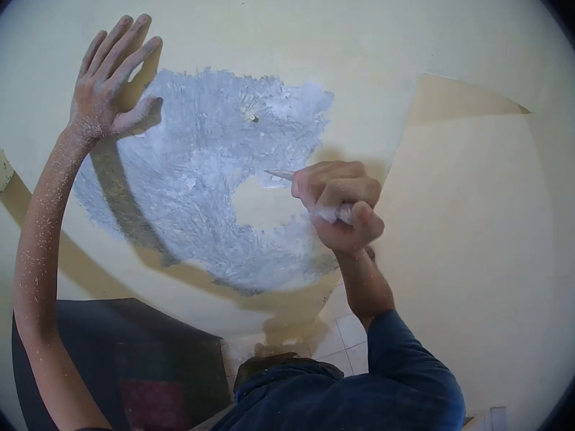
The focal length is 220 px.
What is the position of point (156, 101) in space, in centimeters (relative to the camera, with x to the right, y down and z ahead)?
(-16.4, -14.4, 21.6)

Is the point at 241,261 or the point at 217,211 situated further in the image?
the point at 241,261

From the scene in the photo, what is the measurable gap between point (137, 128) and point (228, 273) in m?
0.497

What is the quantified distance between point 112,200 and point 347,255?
0.408 m

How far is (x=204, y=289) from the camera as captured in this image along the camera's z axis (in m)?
0.709

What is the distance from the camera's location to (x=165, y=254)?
48.2 centimetres

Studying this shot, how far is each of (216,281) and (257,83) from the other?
0.590 m

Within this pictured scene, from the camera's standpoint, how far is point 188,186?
13.49 inches

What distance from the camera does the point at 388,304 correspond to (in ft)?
1.076

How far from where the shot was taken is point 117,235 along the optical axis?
1.247 feet

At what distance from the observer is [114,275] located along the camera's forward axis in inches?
19.78

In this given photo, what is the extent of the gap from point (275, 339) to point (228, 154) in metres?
1.821

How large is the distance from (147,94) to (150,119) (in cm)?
3.8

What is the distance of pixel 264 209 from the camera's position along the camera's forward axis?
43.8cm

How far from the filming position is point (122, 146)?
244 millimetres

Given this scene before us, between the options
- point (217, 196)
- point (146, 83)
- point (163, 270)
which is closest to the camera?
point (146, 83)

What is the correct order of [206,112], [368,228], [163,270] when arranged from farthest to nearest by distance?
[163,270], [206,112], [368,228]

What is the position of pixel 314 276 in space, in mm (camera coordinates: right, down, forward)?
(105, 234, 825)

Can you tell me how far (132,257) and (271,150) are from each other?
444 mm

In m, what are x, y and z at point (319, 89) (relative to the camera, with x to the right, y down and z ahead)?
(0.046, -0.171, 0.264)

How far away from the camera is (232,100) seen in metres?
0.249

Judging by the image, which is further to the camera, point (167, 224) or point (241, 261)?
point (241, 261)

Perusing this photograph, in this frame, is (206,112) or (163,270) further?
(163,270)
